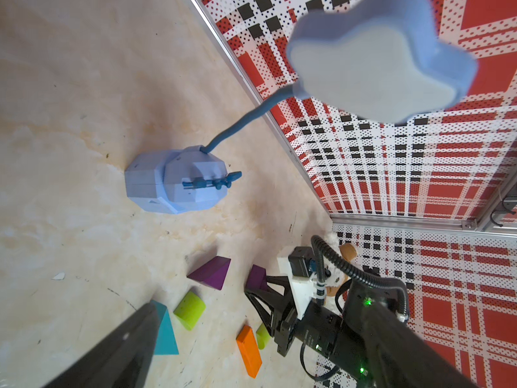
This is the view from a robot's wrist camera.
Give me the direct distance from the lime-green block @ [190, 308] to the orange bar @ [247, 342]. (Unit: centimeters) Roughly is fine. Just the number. 16
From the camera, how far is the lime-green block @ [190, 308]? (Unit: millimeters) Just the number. 275
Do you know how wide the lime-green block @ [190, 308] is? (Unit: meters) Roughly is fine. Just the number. 0.03
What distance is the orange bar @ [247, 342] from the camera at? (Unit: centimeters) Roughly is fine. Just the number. 37
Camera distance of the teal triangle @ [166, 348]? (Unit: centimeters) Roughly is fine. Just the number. 23
